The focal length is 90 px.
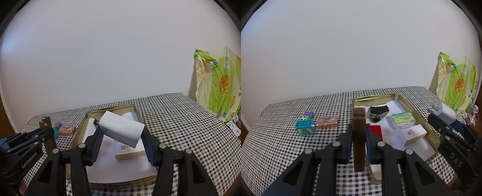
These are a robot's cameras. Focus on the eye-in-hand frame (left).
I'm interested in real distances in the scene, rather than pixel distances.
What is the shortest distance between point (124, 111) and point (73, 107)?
0.361m

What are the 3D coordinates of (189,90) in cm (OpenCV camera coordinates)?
(45.9, -8.3, 49.8)

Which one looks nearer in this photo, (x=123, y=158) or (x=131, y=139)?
(x=131, y=139)

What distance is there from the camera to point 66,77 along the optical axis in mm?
469

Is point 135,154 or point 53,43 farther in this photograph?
point 53,43

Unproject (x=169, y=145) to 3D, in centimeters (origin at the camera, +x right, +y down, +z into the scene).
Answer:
(13.1, 11.4, 20.9)

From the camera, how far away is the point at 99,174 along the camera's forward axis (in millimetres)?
162

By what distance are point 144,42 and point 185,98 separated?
1.191 ft

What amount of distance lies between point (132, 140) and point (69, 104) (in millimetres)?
569

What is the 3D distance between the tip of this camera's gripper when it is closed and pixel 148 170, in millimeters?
127

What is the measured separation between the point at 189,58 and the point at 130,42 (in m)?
0.369

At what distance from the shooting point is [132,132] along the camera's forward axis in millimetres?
98

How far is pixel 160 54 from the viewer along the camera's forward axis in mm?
416

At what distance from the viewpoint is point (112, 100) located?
0.535 metres

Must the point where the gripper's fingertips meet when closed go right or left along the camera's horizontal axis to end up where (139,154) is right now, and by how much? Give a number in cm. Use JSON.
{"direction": "right", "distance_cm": 4.1}

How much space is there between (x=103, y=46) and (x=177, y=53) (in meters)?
0.413

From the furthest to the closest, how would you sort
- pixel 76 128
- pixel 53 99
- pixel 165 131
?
1. pixel 53 99
2. pixel 76 128
3. pixel 165 131

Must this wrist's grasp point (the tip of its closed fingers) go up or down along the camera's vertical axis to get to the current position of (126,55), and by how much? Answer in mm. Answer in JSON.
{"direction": "up", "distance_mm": 271}

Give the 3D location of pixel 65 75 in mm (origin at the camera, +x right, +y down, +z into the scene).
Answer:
(-324, -160, 464)

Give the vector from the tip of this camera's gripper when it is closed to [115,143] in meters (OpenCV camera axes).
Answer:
(-0.015, 0.079, 0.115)

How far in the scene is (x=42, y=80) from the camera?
0.468 m

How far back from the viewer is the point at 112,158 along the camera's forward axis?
20.5cm

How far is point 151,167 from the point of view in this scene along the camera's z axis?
162 mm

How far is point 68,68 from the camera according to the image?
0.446 m

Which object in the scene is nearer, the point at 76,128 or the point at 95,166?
the point at 95,166

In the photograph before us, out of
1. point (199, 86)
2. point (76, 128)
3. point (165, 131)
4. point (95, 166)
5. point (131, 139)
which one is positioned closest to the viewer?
point (131, 139)

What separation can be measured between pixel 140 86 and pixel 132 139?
0.432m
